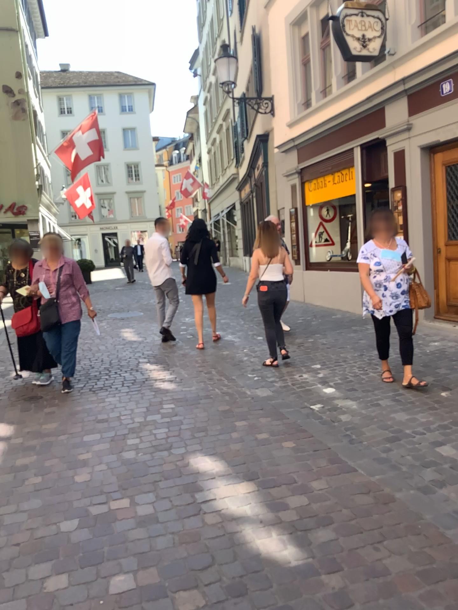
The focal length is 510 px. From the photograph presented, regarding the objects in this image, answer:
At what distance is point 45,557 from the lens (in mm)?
2248

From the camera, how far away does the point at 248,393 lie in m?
4.53

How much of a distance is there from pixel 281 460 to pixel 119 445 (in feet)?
3.66

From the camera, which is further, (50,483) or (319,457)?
(319,457)

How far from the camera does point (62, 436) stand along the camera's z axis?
12.0 feet

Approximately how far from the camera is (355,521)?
2410mm

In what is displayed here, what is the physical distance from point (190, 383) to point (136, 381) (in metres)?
0.57

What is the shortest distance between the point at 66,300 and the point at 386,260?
2.98 meters

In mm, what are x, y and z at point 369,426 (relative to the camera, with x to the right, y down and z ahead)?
(992, 876, 3586)

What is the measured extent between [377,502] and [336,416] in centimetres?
126

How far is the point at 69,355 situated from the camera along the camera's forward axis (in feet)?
16.0

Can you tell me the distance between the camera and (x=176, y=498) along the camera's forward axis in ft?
8.83

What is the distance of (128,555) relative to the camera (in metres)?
2.22

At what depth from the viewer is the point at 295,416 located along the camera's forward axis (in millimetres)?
3881

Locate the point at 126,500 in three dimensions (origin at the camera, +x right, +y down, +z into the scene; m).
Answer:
(-0.55, 1.05, 2.69)

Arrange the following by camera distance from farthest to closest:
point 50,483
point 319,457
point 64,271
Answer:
1. point 64,271
2. point 319,457
3. point 50,483

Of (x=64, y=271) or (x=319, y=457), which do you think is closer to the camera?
(x=319, y=457)

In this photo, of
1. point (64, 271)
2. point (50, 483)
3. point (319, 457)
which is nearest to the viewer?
point (50, 483)

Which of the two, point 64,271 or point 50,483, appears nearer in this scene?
point 50,483

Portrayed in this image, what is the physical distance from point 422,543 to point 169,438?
5.97 ft

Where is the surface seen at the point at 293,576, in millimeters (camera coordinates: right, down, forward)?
(255, 1100, 2031)

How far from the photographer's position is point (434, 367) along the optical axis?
4625 mm

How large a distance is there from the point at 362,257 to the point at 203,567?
303 centimetres
